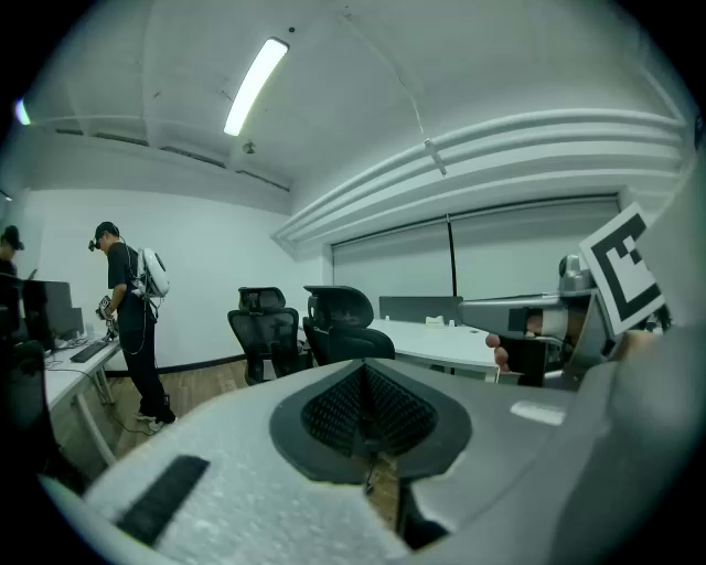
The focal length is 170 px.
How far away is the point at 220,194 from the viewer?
2.003m

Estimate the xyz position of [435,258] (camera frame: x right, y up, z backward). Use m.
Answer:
(0.793, 0.215, -1.583)

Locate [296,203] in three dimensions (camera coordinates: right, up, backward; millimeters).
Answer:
(-1106, 1407, -2807)

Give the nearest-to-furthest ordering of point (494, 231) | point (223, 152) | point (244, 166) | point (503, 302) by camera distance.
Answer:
point (503, 302)
point (494, 231)
point (223, 152)
point (244, 166)

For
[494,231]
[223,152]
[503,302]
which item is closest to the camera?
[503,302]

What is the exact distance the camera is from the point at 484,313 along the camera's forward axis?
0.456ft

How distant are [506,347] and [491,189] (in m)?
1.578

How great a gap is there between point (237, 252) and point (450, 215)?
9.383 feet

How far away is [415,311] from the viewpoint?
1.432 m

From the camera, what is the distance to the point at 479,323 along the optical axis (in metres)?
0.144

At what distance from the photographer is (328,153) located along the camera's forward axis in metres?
2.252

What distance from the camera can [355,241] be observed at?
7.382ft

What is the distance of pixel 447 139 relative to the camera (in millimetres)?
796

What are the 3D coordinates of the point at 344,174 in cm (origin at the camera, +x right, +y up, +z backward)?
(-16.1, 144.1, -205.8)

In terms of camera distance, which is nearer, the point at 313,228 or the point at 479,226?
the point at 479,226

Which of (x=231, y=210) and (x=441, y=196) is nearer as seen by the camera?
(x=441, y=196)

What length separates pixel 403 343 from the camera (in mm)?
993

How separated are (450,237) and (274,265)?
2.621 m

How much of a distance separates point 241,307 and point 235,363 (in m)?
1.866

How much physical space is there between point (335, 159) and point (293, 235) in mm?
1391

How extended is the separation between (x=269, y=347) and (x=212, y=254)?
6.161 ft

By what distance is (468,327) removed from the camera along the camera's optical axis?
3.773 ft

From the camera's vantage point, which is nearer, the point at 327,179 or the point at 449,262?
the point at 449,262
